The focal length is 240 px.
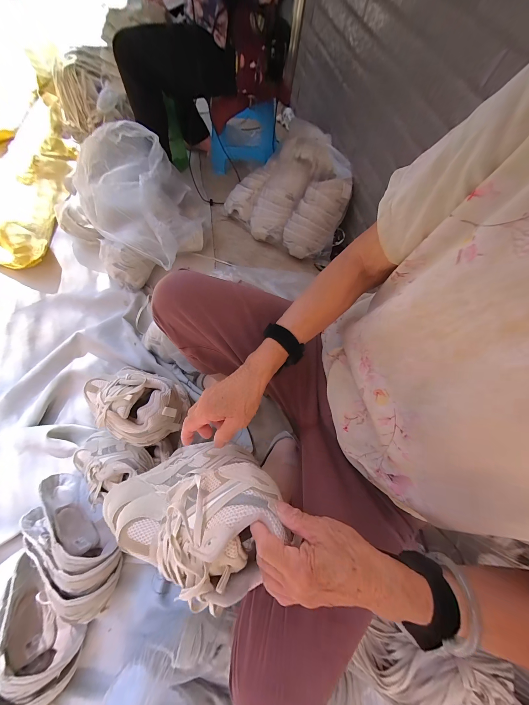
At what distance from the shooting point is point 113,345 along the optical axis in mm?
742

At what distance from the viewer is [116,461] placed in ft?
1.79

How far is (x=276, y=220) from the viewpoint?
0.96 m

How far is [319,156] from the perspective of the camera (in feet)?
2.94

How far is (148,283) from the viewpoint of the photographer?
0.90 meters

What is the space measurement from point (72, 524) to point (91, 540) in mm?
62

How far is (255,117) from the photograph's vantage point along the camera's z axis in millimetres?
1159

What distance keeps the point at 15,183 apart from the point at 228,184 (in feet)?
3.05

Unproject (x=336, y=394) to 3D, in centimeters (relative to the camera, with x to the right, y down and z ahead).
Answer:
(10.8, 6.3, 36.1)

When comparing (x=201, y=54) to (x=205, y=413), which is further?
(x=201, y=54)

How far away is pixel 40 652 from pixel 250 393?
2.445 feet

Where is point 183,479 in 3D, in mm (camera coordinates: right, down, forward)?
(-112, 175, 333)

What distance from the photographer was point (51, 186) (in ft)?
3.49

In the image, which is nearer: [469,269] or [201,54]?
[469,269]

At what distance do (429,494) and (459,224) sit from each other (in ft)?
0.91

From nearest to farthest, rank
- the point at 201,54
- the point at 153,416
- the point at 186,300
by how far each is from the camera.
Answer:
the point at 186,300
the point at 153,416
the point at 201,54

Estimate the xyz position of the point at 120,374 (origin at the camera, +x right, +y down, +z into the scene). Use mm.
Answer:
(-441, 68, 736)

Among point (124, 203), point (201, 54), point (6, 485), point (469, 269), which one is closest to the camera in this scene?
point (469, 269)

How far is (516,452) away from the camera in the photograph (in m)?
0.19

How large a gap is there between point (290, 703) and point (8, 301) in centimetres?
122.3

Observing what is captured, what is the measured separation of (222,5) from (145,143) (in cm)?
46.4

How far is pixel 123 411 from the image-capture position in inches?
17.26

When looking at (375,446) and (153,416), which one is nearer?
(375,446)
